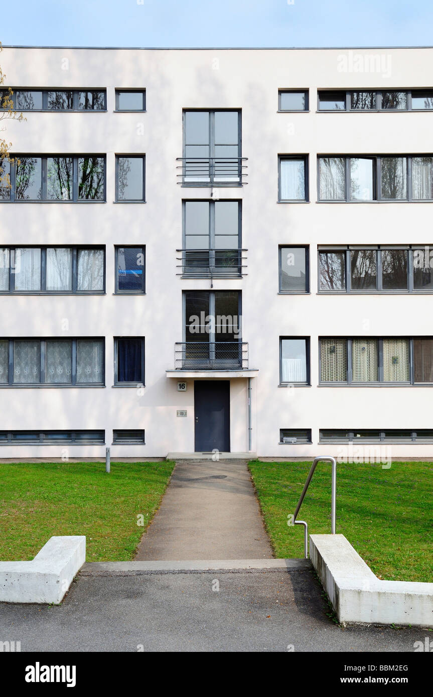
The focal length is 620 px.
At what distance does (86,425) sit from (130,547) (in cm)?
1185

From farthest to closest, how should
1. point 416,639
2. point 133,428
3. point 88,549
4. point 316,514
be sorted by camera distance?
point 133,428, point 316,514, point 88,549, point 416,639

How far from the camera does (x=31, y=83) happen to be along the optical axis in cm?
2089

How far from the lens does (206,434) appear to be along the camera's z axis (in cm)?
2089

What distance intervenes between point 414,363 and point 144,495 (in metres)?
11.3

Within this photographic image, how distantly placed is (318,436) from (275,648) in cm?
1611

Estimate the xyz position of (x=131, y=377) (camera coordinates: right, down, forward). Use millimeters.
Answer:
(-2869, 987, 21016)

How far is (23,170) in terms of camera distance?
21.2m

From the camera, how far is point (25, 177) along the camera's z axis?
21.2m

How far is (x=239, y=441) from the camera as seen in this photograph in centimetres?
2080

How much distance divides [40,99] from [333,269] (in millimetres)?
11469

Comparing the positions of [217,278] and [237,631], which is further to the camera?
[217,278]

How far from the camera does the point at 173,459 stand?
19.8 m

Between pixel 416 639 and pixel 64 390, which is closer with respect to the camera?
pixel 416 639

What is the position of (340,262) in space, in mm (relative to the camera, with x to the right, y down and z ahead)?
(4227, -2952, 21312)

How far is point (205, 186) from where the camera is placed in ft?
68.9

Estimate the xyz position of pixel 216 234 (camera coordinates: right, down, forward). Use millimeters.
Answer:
(0, -3865, 21156)

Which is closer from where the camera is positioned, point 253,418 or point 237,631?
point 237,631

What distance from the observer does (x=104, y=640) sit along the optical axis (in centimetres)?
521

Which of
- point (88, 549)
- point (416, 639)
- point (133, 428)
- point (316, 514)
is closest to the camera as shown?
point (416, 639)

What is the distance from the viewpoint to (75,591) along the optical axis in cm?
638

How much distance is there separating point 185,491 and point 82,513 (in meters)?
3.65

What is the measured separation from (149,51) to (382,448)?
15.4m
